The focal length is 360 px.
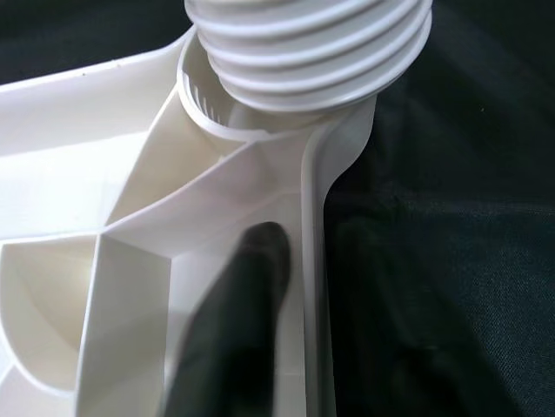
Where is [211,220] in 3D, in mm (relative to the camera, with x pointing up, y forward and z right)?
(-4, 116, -22)

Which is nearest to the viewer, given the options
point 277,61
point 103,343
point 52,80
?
point 277,61

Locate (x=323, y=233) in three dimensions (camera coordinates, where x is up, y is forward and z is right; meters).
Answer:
(-0.006, 0.090, 0.012)

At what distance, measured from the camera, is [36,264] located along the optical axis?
11.6 cm

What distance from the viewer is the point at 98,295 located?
0.325 ft

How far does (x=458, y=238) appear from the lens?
108 mm

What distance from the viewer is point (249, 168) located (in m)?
0.10

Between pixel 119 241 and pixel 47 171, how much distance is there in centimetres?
8.1

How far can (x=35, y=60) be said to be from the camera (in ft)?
0.64

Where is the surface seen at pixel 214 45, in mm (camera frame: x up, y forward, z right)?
(33, 69, -13)

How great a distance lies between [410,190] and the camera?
0.12 m

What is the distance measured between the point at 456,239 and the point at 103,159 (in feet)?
0.47

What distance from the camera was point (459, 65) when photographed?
0.414 feet

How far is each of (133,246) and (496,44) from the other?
0.15m

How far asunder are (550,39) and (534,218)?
0.223ft

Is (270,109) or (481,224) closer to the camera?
(270,109)

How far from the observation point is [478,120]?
0.388ft

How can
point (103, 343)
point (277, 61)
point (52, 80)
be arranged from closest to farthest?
1. point (277, 61)
2. point (103, 343)
3. point (52, 80)

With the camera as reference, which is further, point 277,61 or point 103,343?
point 103,343

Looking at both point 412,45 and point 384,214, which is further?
point 384,214

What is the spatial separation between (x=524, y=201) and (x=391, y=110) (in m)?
0.05

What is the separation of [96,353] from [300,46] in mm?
91

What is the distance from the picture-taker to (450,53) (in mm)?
129
